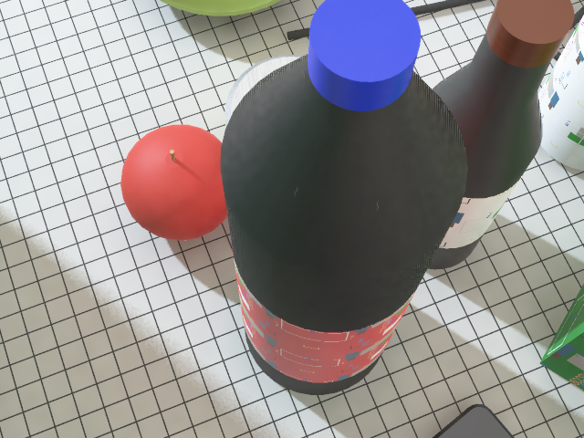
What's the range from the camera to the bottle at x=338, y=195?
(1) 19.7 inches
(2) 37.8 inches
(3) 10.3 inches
3
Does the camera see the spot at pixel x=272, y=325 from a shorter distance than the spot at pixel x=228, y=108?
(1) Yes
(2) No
1
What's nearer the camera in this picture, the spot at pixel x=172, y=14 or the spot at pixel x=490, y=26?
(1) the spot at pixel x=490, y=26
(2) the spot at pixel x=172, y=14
1
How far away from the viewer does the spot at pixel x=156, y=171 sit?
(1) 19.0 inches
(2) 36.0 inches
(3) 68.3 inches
1
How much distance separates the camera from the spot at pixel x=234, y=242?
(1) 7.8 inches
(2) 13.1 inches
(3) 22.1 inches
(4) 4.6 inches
2
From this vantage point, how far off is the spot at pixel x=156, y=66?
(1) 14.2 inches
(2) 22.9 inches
2
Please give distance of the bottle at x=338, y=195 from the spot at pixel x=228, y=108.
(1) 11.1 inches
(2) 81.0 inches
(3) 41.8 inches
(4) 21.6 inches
1
